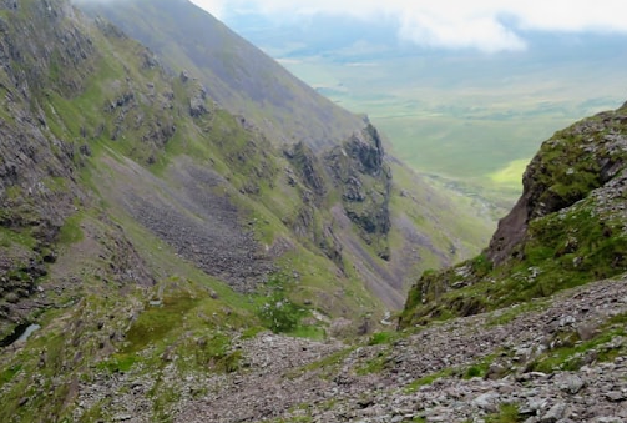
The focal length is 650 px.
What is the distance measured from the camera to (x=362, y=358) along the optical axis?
4447 cm

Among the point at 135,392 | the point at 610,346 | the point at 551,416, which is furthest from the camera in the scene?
the point at 135,392

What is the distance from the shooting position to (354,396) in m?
37.3

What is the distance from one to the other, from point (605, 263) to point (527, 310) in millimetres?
7717

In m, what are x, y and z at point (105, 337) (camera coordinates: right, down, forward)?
(-21.70, 13.15, 64.50)

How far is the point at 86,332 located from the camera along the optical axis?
6654cm

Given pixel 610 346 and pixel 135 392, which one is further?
pixel 135 392

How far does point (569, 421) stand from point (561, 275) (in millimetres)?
27167

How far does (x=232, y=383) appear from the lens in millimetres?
52402

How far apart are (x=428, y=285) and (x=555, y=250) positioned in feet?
49.1

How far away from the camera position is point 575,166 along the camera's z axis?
196 feet

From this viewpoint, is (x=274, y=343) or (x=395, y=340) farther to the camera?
(x=274, y=343)

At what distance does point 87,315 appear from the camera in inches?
2831

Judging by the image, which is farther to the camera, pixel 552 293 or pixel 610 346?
pixel 552 293

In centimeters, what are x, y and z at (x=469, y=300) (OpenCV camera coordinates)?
(1131, 667, 5045)

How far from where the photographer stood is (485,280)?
5409 centimetres

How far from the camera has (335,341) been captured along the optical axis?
63.5m

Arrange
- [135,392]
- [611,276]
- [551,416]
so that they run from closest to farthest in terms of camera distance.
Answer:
[551,416], [611,276], [135,392]

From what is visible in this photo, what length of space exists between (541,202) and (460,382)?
3119 centimetres

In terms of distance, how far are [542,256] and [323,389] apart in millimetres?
19879

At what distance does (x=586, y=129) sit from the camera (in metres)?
63.9

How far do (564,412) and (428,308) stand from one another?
33.7 meters

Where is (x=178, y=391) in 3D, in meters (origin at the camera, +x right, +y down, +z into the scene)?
(-11.50, 15.24, 53.35)
